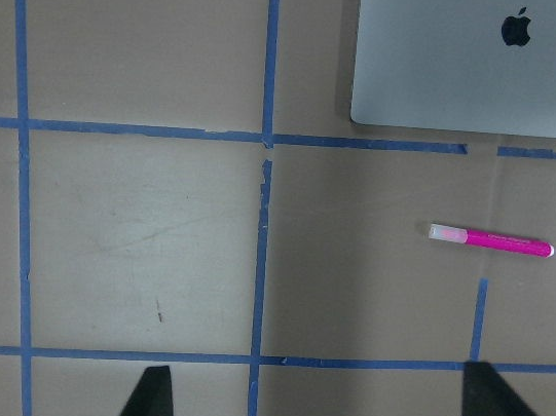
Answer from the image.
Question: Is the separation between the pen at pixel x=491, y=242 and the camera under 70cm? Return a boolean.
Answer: True

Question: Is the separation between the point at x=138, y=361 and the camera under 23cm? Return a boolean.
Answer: False

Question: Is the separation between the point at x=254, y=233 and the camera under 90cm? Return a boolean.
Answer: True

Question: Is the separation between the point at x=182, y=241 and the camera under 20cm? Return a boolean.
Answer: False

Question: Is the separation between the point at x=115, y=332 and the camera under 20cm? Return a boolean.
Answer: False

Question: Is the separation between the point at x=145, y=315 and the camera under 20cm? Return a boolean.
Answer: False

